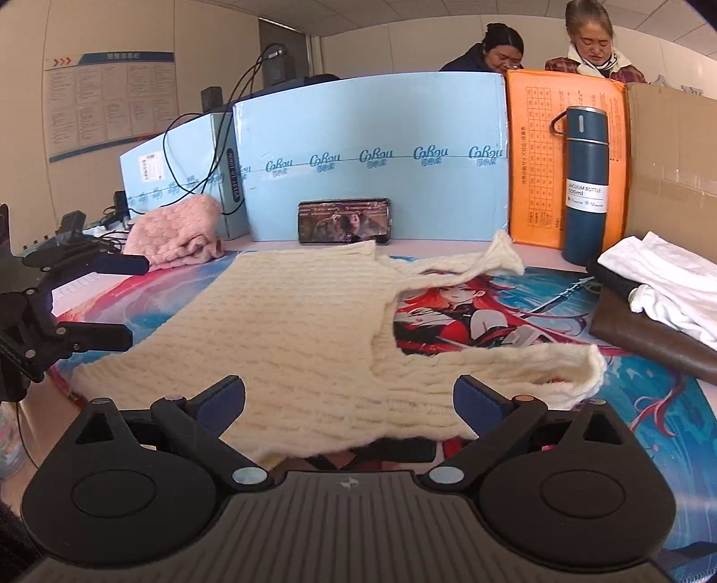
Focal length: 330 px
Q1. I wonder if the point at 58,307 is further away from the camera than the point at 158,108. Return a boolean.
A1. False

Q2. What's the distance between the point at 630,293 and the point at 196,224? Measure in m. Tell me briefly.
A2. 0.604 meters or so.

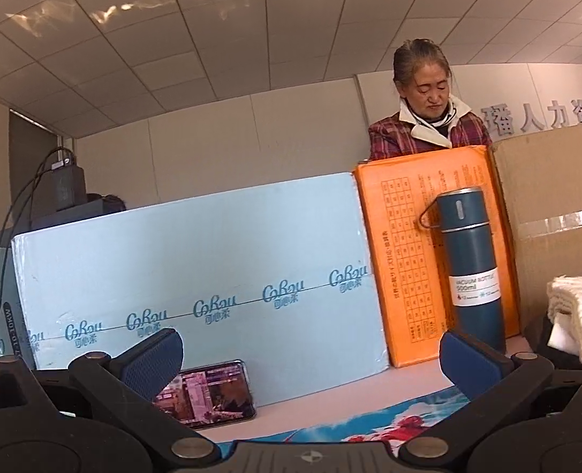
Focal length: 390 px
Q3. I wonder if the point at 81,222 is further away from the camera than the point at 98,14. Return a boolean.
A3. False

Q4. What's the distance between the point at 92,267 and the point at 98,14? Measure in m. Tell me briefly.
A4. 2.502 meters or so.

